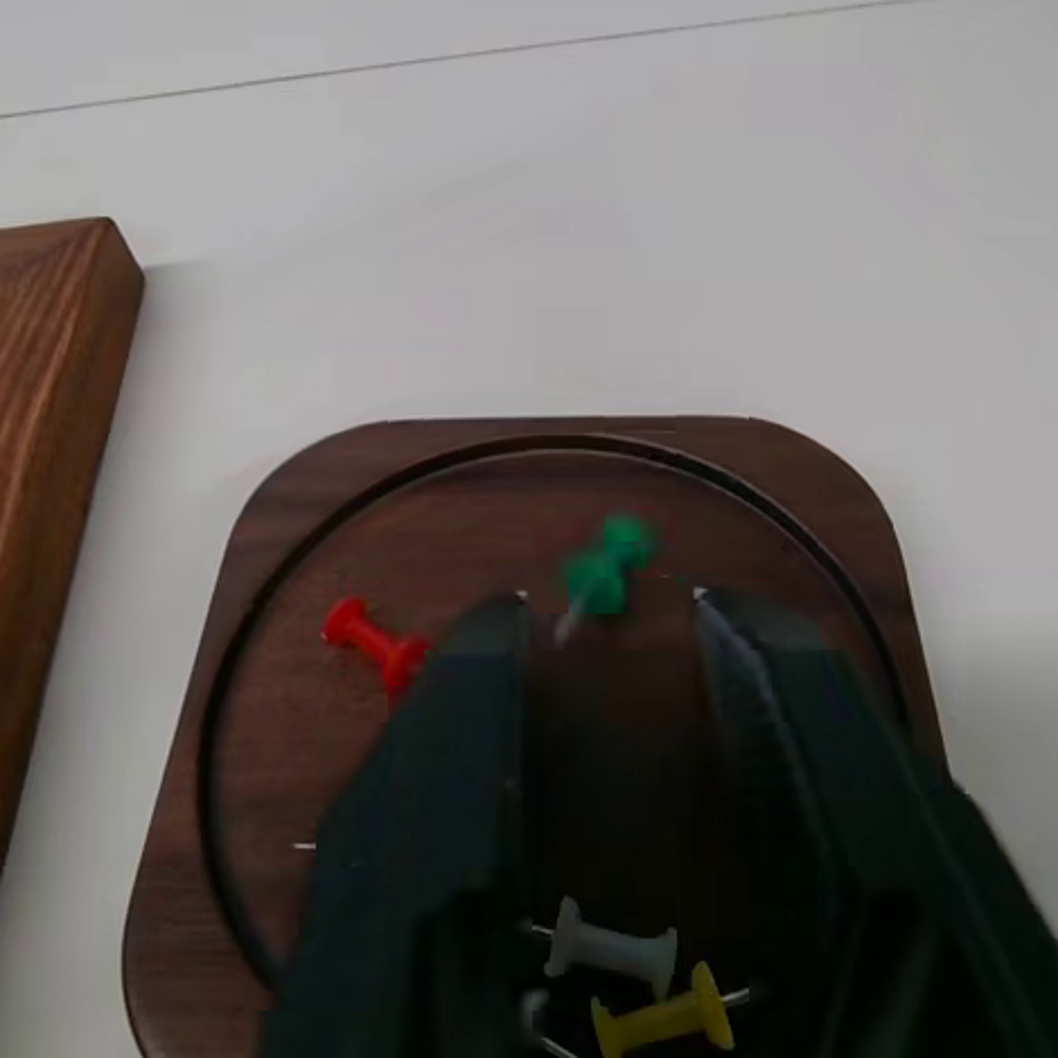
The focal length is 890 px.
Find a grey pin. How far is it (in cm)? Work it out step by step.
Location: (612, 946)
Endpoints: (550, 936), (674, 961)
Span in pixels = sqrt((674 - 550)^2 + (961 - 936)^2) = 126 px
Actual span: about 1.3 cm
Depth = focal length * actual span / span in pixels = 890 * 1.3 / 126 = 9.2 cm
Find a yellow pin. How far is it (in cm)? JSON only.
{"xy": [668, 1023], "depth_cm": 8.5}
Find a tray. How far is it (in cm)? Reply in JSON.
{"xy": [251, 901], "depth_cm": 9.8}
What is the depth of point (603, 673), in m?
0.109
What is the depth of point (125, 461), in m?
0.152
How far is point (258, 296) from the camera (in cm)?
17.5
